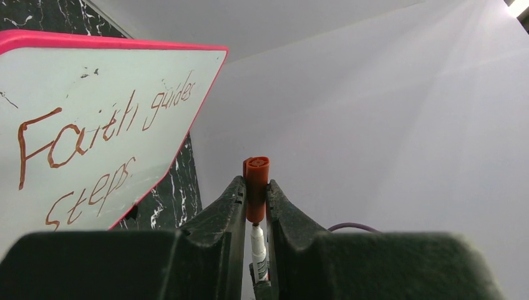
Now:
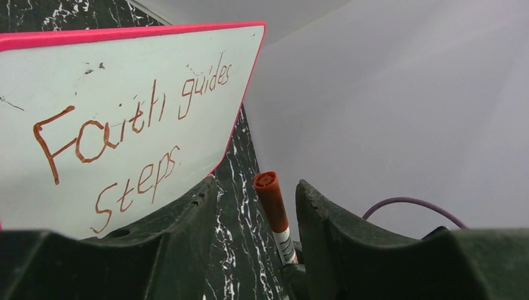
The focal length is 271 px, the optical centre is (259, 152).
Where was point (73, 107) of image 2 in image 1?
[61, 109]
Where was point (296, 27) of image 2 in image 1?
[246, 55]
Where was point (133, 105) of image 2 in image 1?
[110, 112]
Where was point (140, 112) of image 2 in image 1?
[114, 120]
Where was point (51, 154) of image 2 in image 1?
[25, 156]
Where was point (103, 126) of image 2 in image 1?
[80, 131]
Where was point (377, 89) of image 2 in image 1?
[314, 121]
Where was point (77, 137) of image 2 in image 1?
[54, 141]
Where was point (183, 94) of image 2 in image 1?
[152, 106]
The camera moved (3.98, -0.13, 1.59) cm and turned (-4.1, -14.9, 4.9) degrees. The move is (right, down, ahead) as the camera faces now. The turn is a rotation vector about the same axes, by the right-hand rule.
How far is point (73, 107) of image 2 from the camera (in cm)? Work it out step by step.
Same point in image 1: (61, 109)
Lens distortion: small
Corrected for the turn = (61, 109) rotated by (4.1, 14.9, -4.9) degrees = (149, 108)
Parallax in x = 149 - 73 = 76 px
Pixels from centre = 149 - 259 = -110 px
Depth = (focal length × move right - pixels from centre × move ahead) / parallax = (271 × 3.98 - (-110) × 1.59) / 76 = (1078.58 - (-174.9)) / 76 = 1253.48 / 76 = 16.5 cm
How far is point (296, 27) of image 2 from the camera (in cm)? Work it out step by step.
Same point in image 1: (246, 55)
Lens distortion: small
Corrected for the turn = (246, 55) rotated by (4.1, 14.9, -4.9) degrees = (308, 29)
Parallax in x = 308 - 296 = 12 px
Pixels from centre = 308 - 259 = 49 px
Depth = (focal length × move right - pixels from centre × move ahead) / parallax = (271 × 3.98 - 49 × 1.59) / 12 = (1078.58 - 77.91) / 12 = 1000.67 / 12 = 83.4 cm
